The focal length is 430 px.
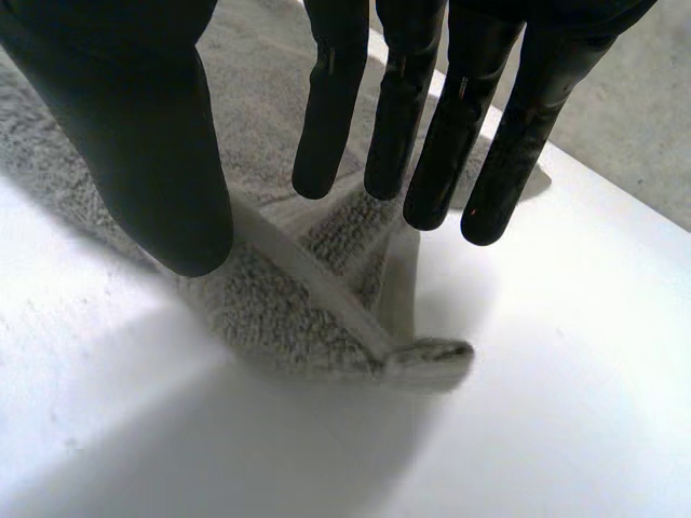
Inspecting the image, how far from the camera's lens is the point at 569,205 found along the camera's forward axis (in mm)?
423

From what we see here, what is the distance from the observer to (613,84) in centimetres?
50.0

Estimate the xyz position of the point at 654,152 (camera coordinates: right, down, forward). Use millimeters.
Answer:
(370, -122, 498)

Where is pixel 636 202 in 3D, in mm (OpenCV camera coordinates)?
(350, -63, 501)

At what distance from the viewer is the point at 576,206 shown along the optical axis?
1.406 ft

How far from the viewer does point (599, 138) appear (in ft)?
1.725

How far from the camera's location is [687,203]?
49.6 cm

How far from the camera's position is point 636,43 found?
476 mm

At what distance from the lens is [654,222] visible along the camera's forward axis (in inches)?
18.78

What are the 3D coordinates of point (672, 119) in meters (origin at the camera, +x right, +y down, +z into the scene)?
(0.376, -0.155, 0.479)

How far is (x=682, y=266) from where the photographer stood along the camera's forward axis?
42.0 cm

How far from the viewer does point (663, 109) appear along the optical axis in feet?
1.578
